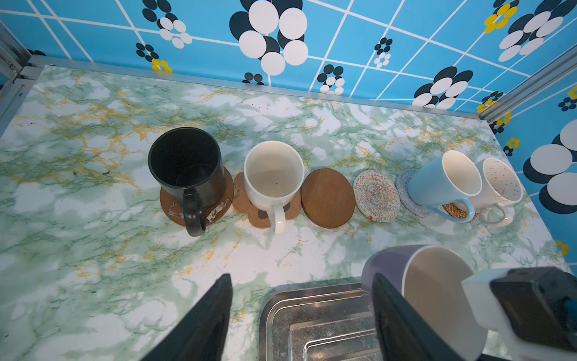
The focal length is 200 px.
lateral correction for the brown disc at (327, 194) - right
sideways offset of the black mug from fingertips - 17.3 centimetres left
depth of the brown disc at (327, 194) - 39.0 centimetres
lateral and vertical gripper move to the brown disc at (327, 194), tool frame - 5.7 centimetres right, 12.9 centimetres down
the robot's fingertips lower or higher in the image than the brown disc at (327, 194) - lower
